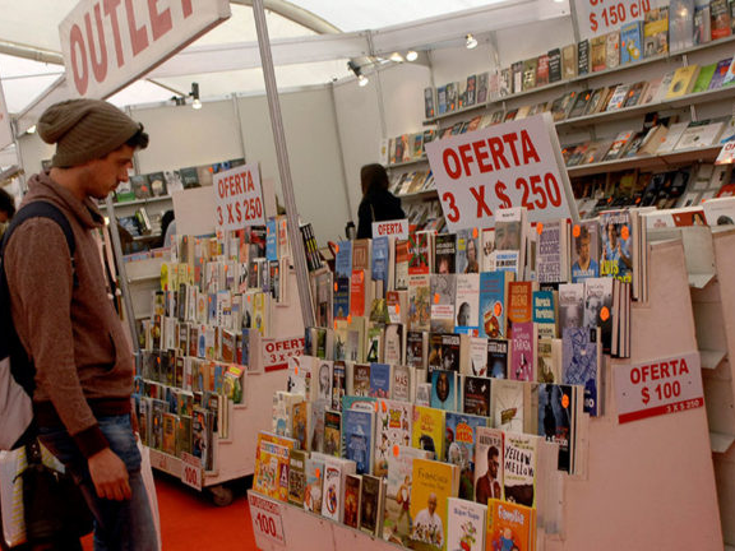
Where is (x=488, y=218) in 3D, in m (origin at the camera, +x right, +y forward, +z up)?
(0.41, 2.74, 0.19)

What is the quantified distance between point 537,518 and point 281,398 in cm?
118

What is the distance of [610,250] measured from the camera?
2.23 meters

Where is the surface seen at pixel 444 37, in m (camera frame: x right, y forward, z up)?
(0.63, 6.58, 1.96)

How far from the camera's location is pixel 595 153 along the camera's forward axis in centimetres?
582

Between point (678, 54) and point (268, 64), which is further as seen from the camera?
point (678, 54)

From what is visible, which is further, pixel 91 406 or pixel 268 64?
pixel 268 64

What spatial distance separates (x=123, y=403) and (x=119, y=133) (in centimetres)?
62

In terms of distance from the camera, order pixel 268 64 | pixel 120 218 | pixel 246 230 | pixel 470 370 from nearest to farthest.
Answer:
pixel 470 370 → pixel 268 64 → pixel 246 230 → pixel 120 218

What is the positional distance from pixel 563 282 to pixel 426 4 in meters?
7.16

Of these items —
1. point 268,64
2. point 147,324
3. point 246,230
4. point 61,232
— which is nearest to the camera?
point 61,232

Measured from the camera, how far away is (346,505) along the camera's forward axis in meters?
2.53

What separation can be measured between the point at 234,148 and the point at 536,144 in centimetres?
692

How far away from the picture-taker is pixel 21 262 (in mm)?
1666

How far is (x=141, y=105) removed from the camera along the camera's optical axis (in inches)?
338

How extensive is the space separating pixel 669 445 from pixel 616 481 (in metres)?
0.23

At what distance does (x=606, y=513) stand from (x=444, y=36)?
5143 millimetres

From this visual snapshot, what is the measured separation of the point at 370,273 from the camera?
113 inches

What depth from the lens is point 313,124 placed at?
9.26 meters

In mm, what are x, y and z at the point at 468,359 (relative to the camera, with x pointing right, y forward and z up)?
(303, 2393, -250)

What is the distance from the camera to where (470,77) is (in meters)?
6.85

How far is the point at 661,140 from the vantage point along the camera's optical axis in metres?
5.39

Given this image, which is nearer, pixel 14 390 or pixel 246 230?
pixel 14 390
